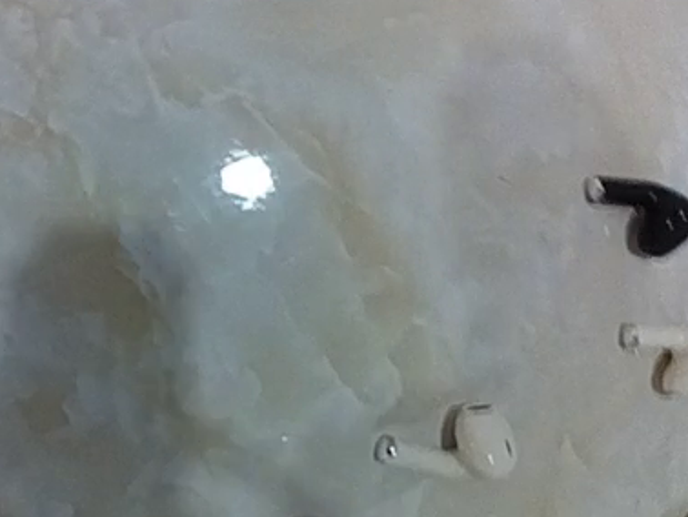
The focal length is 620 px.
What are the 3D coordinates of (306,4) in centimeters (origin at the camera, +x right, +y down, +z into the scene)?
(-0.7, -5.7, 13.1)

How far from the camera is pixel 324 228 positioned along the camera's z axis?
0.13 meters

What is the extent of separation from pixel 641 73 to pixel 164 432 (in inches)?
6.01

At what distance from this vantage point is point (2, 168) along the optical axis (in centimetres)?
11.4

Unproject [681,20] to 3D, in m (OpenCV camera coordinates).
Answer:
(0.102, -0.072, 0.160)

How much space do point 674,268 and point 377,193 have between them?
8.9cm

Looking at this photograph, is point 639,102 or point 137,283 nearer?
point 137,283

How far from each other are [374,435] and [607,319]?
0.224 ft

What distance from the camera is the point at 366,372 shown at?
0.14 m

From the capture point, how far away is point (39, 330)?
0.381ft

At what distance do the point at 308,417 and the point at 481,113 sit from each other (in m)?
0.08

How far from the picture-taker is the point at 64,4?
11.7cm

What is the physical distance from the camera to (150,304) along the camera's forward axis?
122mm

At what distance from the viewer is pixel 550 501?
148mm

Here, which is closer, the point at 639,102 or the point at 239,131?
the point at 239,131

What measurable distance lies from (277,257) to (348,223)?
1.7cm

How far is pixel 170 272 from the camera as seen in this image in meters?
0.12

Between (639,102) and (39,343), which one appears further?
(639,102)

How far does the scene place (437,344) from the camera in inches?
5.46

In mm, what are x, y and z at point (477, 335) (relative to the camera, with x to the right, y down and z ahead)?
(31, 17, 141)

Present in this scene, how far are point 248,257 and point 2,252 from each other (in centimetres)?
5.2
